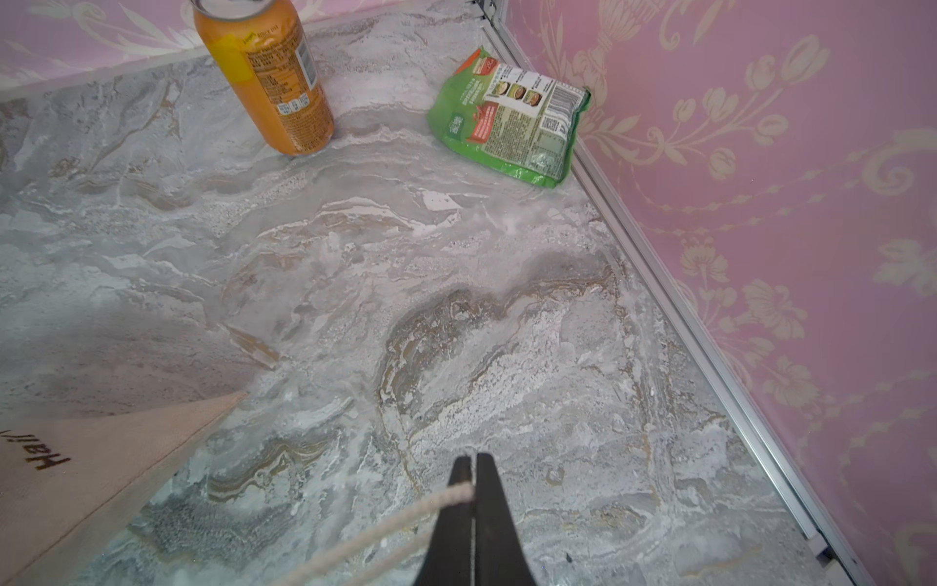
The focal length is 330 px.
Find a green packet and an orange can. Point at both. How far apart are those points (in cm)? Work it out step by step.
Green packet: pixel (502, 115), depth ≈ 32.4 cm
Orange can: pixel (252, 35), depth ≈ 21.3 cm
Gap across the image ≈ 17.5 cm
Depth gap = 32.4 − 21.3 = 11.1 cm
Total distance = √(gap across the image² + depth gap²) = √(17.5² + 11.1²) = 20.7 cm
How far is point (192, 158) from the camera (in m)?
0.301
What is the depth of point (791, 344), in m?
0.272
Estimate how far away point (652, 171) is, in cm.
33.4
